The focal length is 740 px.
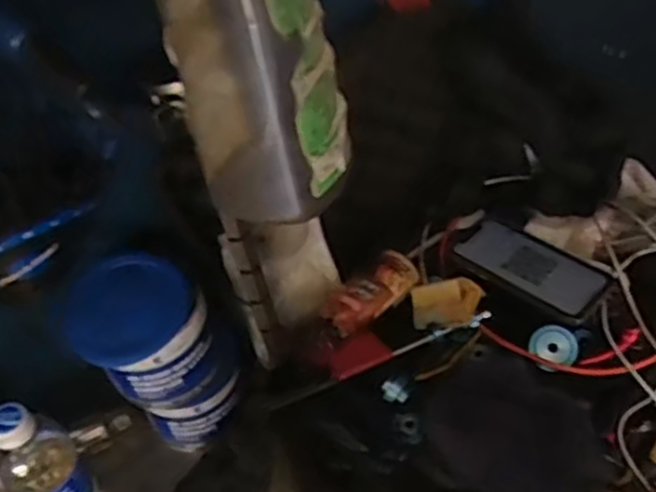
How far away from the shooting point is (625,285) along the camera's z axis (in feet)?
2.304

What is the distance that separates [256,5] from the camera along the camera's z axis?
0.835 ft

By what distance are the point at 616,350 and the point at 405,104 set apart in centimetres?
30.2

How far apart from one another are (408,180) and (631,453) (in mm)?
332

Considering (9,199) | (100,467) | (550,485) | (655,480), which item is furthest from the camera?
(100,467)

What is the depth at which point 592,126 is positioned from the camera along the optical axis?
723 mm

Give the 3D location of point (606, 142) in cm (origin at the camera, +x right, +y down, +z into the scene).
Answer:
(27.5, -10.2, 72.8)

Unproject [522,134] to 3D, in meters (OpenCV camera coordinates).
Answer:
(0.193, -0.111, 0.730)

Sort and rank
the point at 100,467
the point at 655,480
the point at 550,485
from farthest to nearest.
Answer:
the point at 100,467
the point at 655,480
the point at 550,485

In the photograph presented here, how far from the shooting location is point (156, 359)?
591 millimetres

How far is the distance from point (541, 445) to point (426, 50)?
1.180 feet

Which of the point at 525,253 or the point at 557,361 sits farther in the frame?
the point at 525,253

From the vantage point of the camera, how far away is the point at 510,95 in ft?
2.212

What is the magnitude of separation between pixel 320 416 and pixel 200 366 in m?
0.114

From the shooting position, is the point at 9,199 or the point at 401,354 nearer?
the point at 9,199

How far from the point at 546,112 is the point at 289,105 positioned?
47.4cm

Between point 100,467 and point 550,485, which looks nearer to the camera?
point 550,485

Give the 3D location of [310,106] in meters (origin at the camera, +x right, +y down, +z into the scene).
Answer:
(-0.007, -0.054, 0.286)

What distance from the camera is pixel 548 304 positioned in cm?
68.1

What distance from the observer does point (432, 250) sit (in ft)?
2.618

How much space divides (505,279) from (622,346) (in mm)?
121

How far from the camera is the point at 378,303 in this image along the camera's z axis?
0.700 metres

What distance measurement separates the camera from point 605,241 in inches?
28.77
